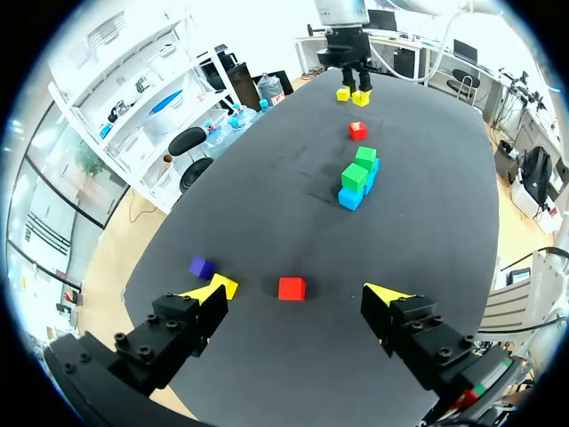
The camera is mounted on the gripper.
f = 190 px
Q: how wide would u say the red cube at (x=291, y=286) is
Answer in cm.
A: about 3.4cm
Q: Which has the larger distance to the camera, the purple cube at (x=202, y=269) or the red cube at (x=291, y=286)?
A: the purple cube
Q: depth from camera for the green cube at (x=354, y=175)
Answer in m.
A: about 0.259m
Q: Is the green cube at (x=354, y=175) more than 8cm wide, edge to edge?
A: no
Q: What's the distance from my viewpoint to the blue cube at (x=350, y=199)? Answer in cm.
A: about 27.8cm
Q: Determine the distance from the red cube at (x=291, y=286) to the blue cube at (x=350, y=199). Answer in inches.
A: about 6.1in
